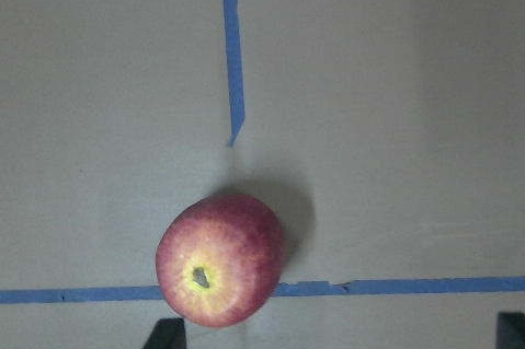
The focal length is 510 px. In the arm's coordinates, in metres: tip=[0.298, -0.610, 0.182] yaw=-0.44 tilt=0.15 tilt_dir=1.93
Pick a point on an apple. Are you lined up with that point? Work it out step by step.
Apple: pixel (218, 262)
Spot straight below the gripper: (349, 227)
Error right in the picture ≈ -0.074 m
Error up in the picture ≈ -0.010 m
Picture right, in the arm's axes = (cos(yaw), sin(yaw)) = (cos(-0.44), sin(-0.44)) = (0.905, -0.426)
Picture up, in the arm's axes = (-sin(yaw), cos(yaw)) = (0.426, 0.905)
Move = error right · picture right + error up · picture up = -0.074 · (0.905, -0.426) + (-0.010) · (0.426, 0.905) = (-0.071, 0.022) m
Target = tip + move = (0.298, -0.610) + (-0.071, 0.022) = (0.227, -0.588) m
Distance to move = √((-0.071)² + 0.022²) = 0.074 m
Lined up (within 0.02 m)? 0.074 ≥ 0.02, so no
